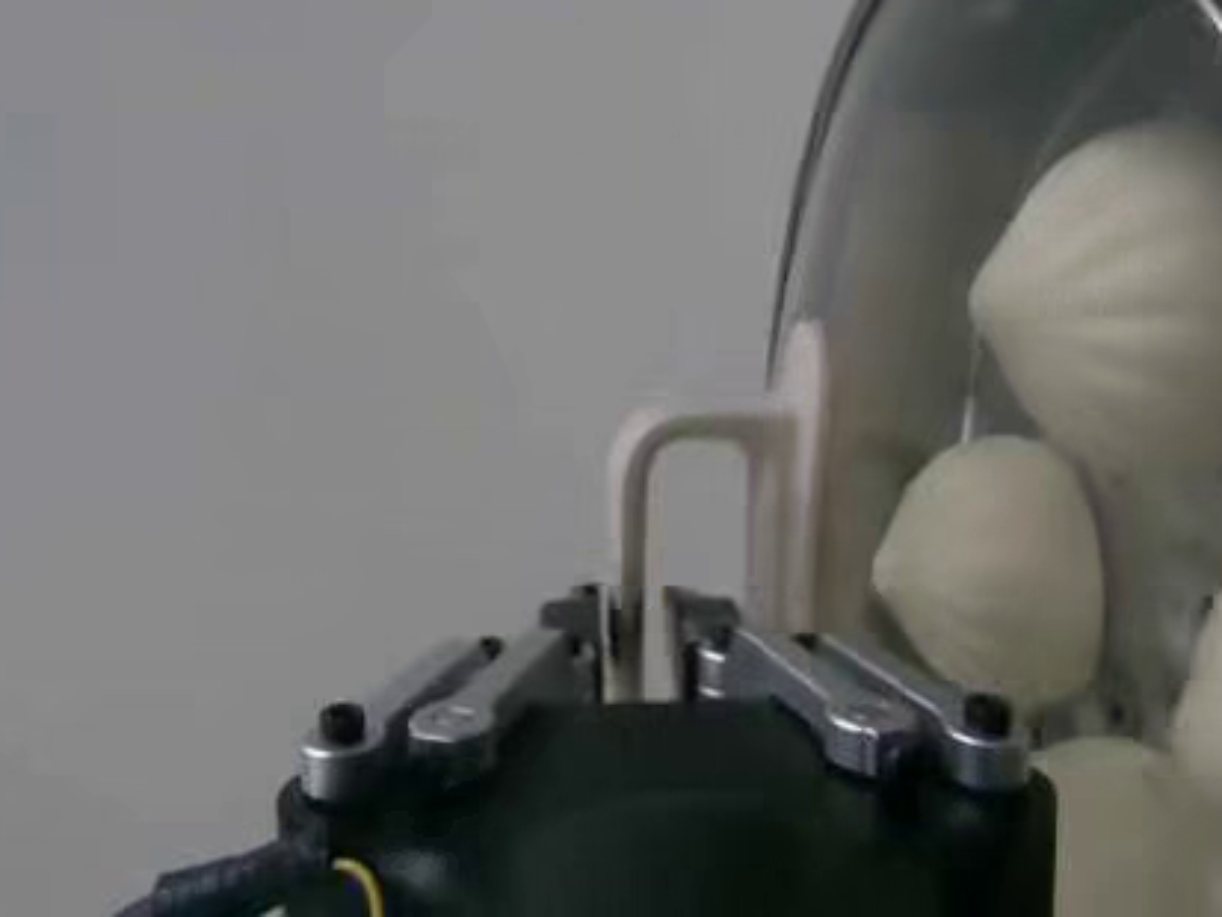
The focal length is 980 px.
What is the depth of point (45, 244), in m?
0.527
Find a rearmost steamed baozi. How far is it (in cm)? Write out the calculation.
Pixel: (983, 575)
Endpoints: (894, 520), (1102, 605)
Span in pixels = √((1102 − 894)² + (605 − 520)²) = 225 px
True span ≈ 6.0 cm
Depth = focal length × true span / span in pixels = 980 × 6.0 / 225 = 26.1 cm
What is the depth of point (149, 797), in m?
0.536
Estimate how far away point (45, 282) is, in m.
0.527
